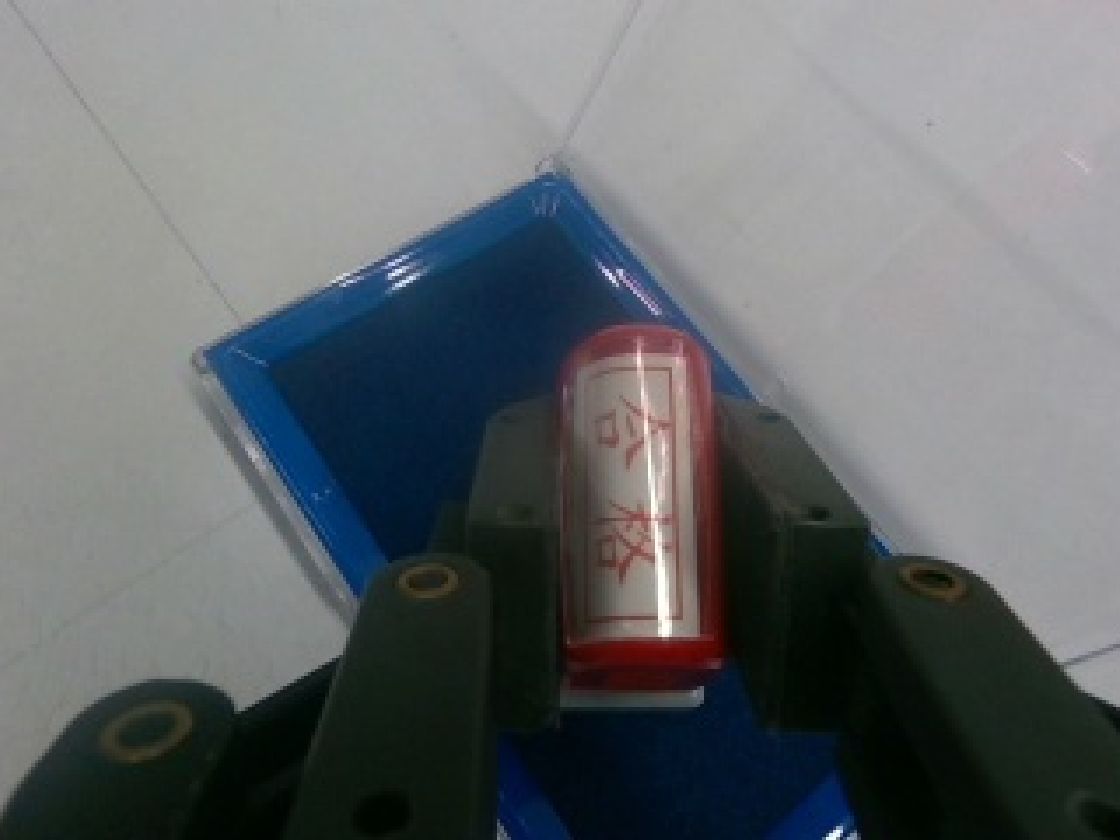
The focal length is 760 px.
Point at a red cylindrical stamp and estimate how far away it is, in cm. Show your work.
Location: (642, 516)
Endpoints: (633, 326), (645, 687)
Apparent span = √((645 − 633)² + (687 − 326)²) = 361 px
Real span ≈ 4.5 cm
Depth = focal length × real span ÷ apparent span = 760 × 4.5 ÷ 361 = 9.5 cm
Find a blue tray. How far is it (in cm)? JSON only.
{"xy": [362, 379], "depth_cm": 14.3}
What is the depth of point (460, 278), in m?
0.154
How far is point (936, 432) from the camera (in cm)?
17.0
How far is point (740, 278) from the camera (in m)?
0.180
